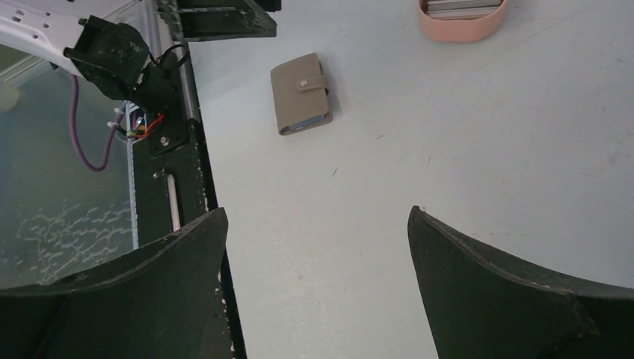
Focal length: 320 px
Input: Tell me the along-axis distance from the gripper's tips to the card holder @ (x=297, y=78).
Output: Projected onto the approach axis, the distance from the fingertips to the card holder @ (x=297, y=78) comes to 31 centimeters.
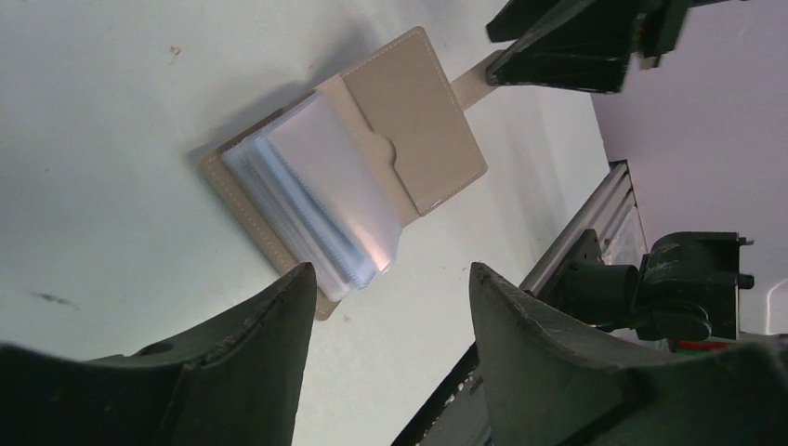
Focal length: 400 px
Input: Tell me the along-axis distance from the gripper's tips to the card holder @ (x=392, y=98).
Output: Projected onto the approach axis, the distance from the fingertips to the card holder @ (x=392, y=98) comes to 13 centimeters.
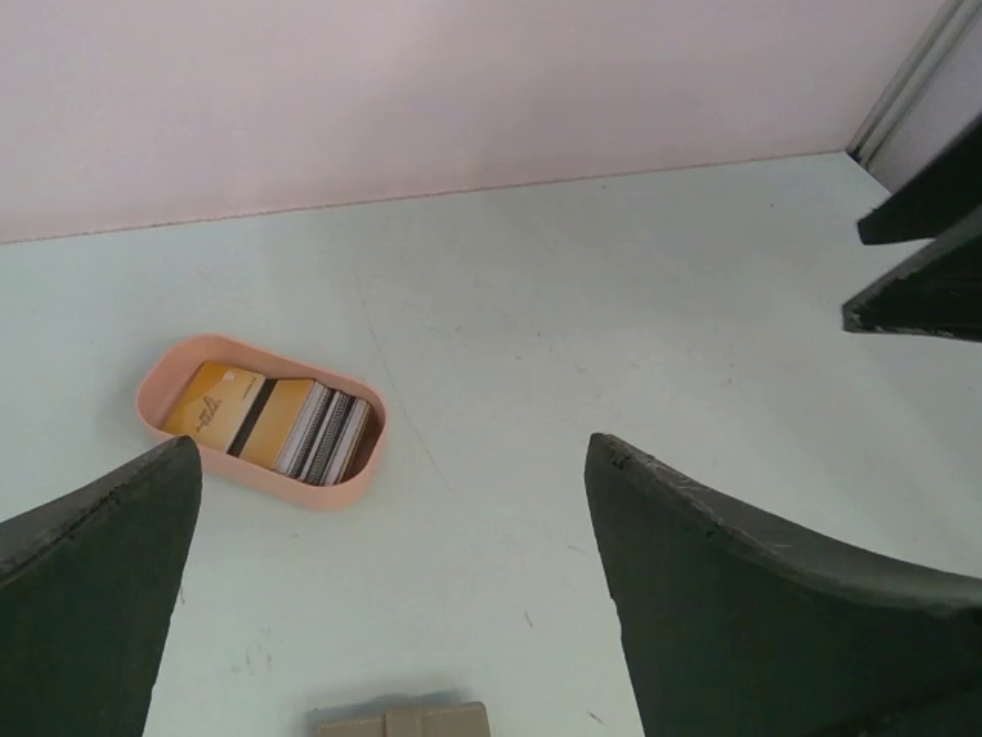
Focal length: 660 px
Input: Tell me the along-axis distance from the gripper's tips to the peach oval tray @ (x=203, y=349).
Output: Projected onto the approach axis, the distance from the fingertips to the peach oval tray @ (x=203, y=349) comes to 29 centimeters.
